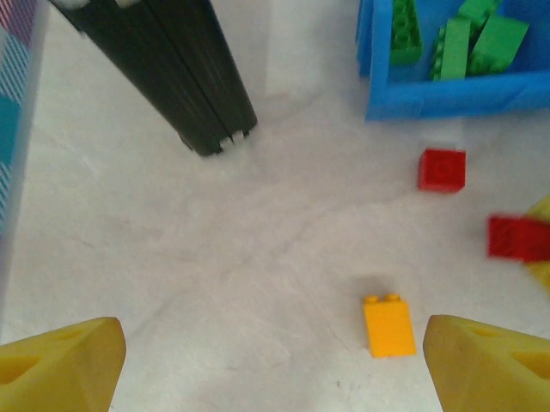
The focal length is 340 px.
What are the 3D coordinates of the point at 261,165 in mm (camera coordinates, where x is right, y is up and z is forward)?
(-8, 40, 325)

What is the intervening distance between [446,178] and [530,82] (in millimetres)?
89

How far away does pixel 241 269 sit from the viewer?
305mm

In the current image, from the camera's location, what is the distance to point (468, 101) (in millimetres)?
267

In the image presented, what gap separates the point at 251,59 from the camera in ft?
1.161

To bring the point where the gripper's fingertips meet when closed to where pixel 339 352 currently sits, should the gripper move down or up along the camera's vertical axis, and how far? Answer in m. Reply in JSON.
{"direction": "down", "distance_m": 0.085}

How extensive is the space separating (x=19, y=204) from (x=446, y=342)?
1.421ft

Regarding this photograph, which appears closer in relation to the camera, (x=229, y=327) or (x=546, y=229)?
(x=546, y=229)

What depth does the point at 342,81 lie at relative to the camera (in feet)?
1.090

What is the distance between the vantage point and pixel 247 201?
319 mm

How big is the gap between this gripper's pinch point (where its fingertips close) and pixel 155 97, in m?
0.177

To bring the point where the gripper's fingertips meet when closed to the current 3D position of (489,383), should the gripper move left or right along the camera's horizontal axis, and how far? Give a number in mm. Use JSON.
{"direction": "right", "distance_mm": 43}

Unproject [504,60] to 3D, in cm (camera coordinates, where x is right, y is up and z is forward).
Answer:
(19.4, 12.1, 27.6)

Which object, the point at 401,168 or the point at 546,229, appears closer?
the point at 546,229

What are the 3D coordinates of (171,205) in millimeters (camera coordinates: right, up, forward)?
(-97, 2, 330)

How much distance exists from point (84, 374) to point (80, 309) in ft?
0.946

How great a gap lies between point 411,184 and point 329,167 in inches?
2.90

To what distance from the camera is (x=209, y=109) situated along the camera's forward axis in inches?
9.84

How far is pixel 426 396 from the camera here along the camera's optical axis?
26.0 cm

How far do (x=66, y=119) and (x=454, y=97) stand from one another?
0.388 m

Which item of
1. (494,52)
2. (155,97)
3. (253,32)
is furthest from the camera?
(253,32)

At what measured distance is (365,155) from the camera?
0.311m

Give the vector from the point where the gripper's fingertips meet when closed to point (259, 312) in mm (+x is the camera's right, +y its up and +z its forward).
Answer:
(-10, -56, 202)

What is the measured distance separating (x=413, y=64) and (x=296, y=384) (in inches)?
12.18

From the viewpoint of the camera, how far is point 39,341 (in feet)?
0.246

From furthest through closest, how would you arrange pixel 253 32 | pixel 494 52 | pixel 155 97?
pixel 253 32
pixel 494 52
pixel 155 97

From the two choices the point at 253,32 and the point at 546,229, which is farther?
the point at 253,32
